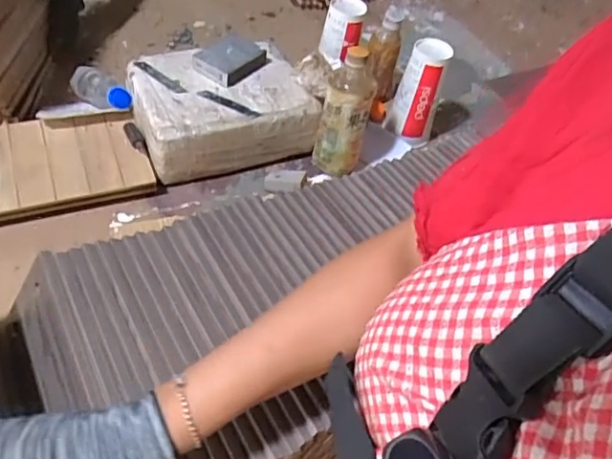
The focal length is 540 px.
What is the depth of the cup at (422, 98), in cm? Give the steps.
Opposite edges: (441, 39), (402, 139)
Real span: about 17.8 cm
Span in pixels = sqrt((441 - 402)^2 + (139 - 39)^2) = 107 px
Depth = focal length * real span / span in pixels = 540 * 17.8 / 107 = 89.8 cm
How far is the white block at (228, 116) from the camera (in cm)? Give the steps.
Opposite edges: (143, 136), (318, 100)
Real span: about 28.6 cm
Span in pixels = sqrt((318 - 143)^2 + (136 - 100)^2) = 179 px
Depth = focal length * real span / span in pixels = 540 * 28.6 / 179 = 86.3 cm
